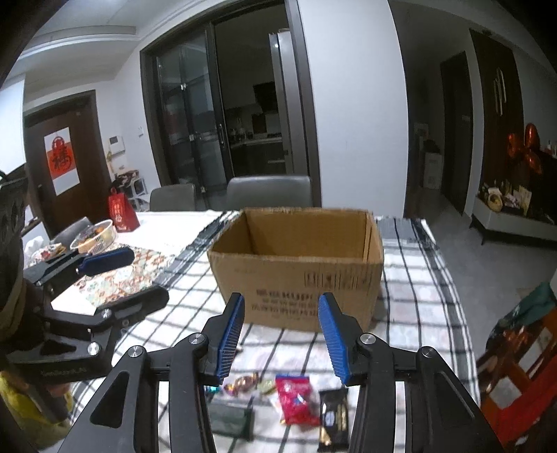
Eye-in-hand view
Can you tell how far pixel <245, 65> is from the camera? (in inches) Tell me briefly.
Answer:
From where the picture was taken, pixel <245, 65> is about 108.4 in away.
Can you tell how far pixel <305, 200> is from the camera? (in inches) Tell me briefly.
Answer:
From where the picture was taken, pixel <305, 200> is about 29.7 in away.
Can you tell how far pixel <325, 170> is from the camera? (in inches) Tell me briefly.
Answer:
From where the picture was taken, pixel <325, 170> is about 54.4 in away.
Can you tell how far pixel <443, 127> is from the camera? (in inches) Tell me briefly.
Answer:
From where the picture was taken, pixel <443, 127> is about 87.0 in away.
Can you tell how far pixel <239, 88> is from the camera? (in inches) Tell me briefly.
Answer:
From where the picture was taken, pixel <239, 88> is about 120.1 in away.
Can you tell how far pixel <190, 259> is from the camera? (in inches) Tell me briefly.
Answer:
From where the picture was taken, pixel <190, 259> is about 22.2 in away.
